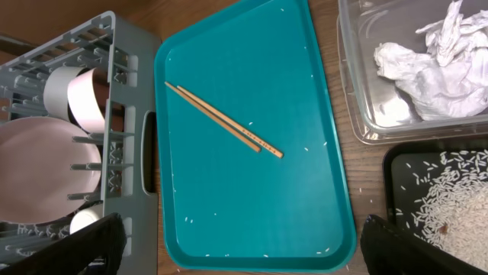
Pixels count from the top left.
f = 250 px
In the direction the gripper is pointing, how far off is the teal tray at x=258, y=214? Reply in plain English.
The approach-axis offset between the TCP and the teal tray at x=258, y=214 is 8.2 inches.
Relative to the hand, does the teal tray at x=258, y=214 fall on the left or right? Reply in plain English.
To reach the teal tray at x=258, y=214, the hand has to go right.
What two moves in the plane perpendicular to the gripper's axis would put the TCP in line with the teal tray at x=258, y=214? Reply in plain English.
The in-plane displacement from the gripper axis to the teal tray at x=258, y=214 amounts to 0.9 inches to the right and 7.1 inches down.
